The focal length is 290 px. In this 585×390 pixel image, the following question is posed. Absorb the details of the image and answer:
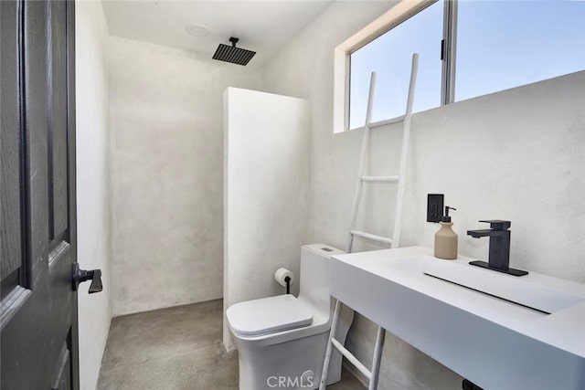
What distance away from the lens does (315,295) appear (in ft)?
6.09

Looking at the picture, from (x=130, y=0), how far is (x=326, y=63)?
1.44 metres

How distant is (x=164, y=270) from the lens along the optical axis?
2.77 m

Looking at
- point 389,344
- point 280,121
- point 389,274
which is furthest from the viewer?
point 280,121

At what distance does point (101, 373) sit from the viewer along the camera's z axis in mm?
1813

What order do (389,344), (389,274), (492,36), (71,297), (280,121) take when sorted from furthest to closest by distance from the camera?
(280,121)
(389,344)
(492,36)
(389,274)
(71,297)

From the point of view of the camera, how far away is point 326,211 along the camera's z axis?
7.00 ft

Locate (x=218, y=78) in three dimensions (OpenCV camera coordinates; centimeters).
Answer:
(-75, -118, 293)

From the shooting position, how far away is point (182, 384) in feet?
5.71

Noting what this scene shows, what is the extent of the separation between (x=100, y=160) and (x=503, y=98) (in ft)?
7.45

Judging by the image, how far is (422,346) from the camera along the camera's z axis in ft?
2.74

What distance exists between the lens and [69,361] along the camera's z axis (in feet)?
2.34

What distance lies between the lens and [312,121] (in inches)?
91.0

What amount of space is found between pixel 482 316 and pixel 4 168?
0.92m

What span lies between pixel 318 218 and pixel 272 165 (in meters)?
0.54

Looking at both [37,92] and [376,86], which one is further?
[376,86]

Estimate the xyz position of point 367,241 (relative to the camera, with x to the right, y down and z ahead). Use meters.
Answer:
(0.46, 0.28, 1.76)

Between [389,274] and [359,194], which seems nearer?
[389,274]

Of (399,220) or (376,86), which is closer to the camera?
(399,220)

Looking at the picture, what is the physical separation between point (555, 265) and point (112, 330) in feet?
9.33

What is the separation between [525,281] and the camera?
0.92m

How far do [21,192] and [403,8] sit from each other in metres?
1.86

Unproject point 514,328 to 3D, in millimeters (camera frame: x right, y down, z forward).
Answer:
(473, 285, 620)
